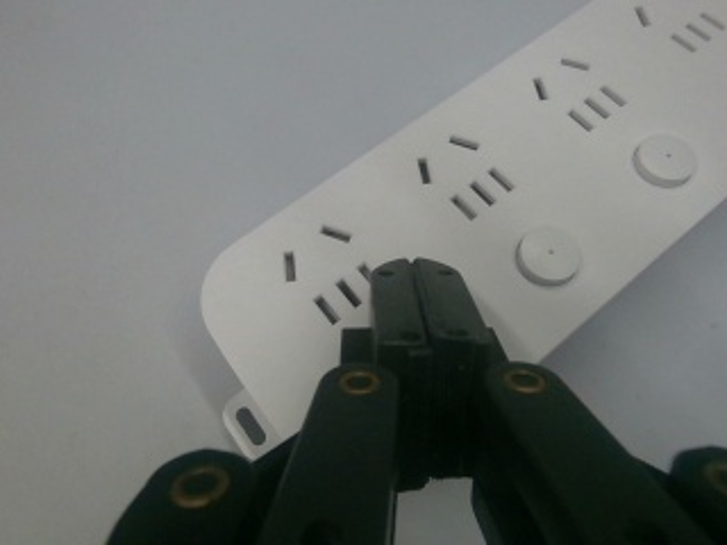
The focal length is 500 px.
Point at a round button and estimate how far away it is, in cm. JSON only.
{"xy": [548, 253], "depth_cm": 11.5}
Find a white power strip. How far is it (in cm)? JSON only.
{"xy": [553, 175], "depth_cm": 12.4}
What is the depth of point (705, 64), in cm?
13.6
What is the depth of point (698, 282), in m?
0.144
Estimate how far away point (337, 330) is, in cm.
11.1
